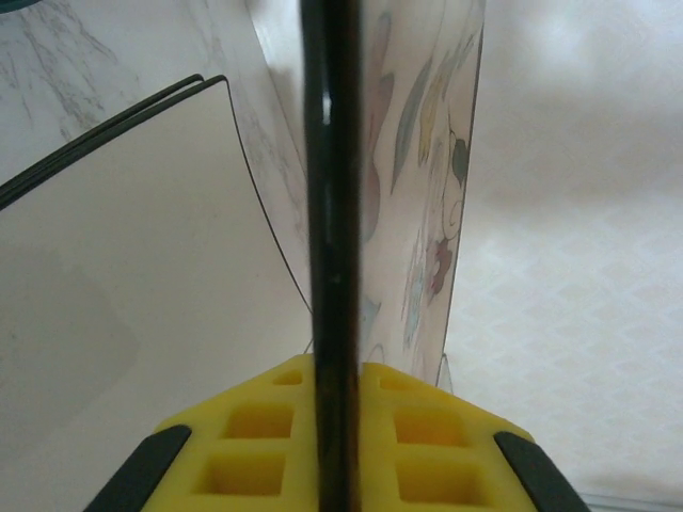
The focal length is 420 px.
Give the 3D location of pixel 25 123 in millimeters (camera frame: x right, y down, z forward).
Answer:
(-132, -55, 173)

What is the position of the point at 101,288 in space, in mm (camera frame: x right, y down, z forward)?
(-117, 17, 203)

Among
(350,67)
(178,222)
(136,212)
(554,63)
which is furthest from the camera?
(554,63)

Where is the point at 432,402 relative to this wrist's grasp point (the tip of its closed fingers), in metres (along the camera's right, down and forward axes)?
(0.015, -0.004, -0.022)

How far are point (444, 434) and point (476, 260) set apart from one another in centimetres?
40.7

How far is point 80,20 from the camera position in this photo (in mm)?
200

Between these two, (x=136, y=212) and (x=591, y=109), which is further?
(x=591, y=109)

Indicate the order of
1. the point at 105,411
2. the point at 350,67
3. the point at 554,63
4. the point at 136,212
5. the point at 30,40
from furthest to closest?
the point at 554,63 → the point at 136,212 → the point at 105,411 → the point at 30,40 → the point at 350,67

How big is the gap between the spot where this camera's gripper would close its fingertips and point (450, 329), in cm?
46.8

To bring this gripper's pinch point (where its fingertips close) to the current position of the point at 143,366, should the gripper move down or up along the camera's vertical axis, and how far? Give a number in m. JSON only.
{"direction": "down", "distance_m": 0.031}

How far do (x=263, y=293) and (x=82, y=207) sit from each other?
170mm

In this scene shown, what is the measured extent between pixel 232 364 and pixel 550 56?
33.1 cm

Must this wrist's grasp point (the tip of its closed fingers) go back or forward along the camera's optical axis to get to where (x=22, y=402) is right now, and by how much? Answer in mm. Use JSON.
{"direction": "forward", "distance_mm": 71}

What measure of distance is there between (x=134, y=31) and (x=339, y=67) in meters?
0.237

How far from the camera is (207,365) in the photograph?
275mm

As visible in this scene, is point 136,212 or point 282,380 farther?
point 136,212

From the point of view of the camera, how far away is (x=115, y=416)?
20.6 centimetres

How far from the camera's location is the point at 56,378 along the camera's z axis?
0.179 m

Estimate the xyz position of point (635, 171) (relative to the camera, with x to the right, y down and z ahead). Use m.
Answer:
(0.251, -0.071, 0.352)

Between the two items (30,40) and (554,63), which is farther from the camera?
(554,63)

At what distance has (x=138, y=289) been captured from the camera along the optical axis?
0.735 ft

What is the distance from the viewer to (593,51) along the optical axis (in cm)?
30.5

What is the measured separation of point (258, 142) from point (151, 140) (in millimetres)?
125

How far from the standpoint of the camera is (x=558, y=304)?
0.464 metres

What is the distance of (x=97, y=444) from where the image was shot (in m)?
0.196

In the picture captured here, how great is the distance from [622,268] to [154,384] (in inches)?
16.97

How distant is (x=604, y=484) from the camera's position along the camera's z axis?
0.688 meters
